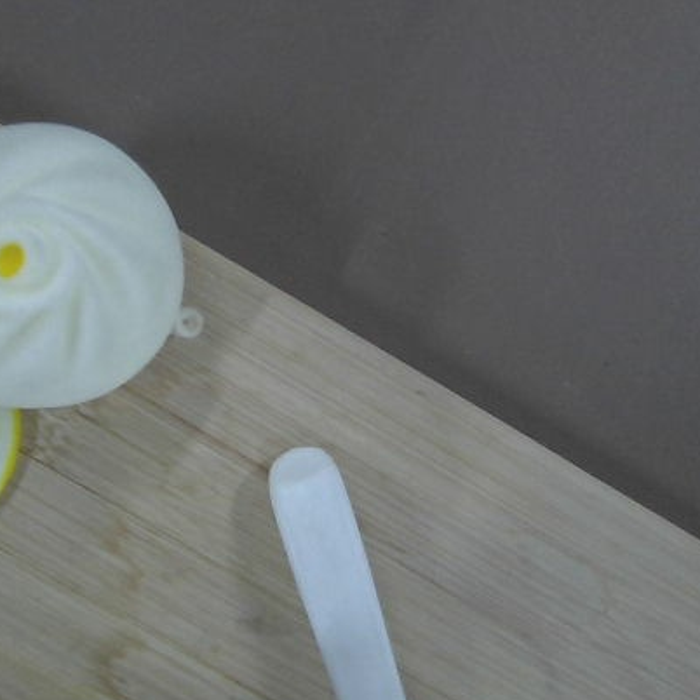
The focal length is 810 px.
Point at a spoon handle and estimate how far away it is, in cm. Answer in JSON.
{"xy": [312, 505], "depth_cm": 18.0}
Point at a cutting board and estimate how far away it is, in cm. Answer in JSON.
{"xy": [119, 610], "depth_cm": 19.1}
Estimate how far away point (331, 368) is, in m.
0.191
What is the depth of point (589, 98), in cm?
20.7
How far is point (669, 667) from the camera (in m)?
0.199
